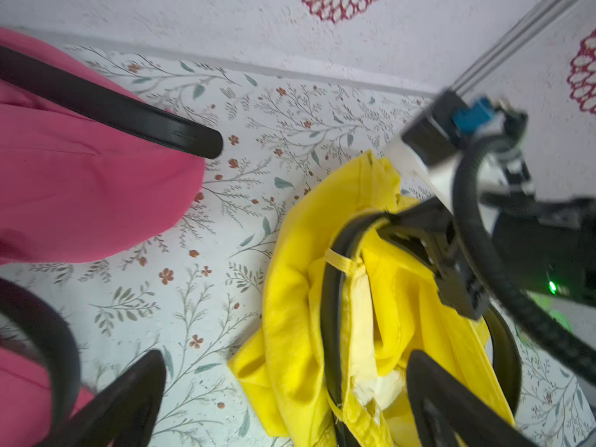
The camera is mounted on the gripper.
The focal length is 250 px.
Question: What vertical correction in the tool frame aligns the tool tip with the pink cloth @ (64, 190)? In cm, please.
Answer: up 1.0 cm

Question: How far ahead of your fingertips is the pink cloth @ (64, 190), counting only the way the gripper faces? In cm, please.
Answer: ~15.1 cm

Question: State the lateral offset of the pink cloth @ (64, 190) with respect to the gripper tips. In cm, please.
Answer: left 20.2 cm

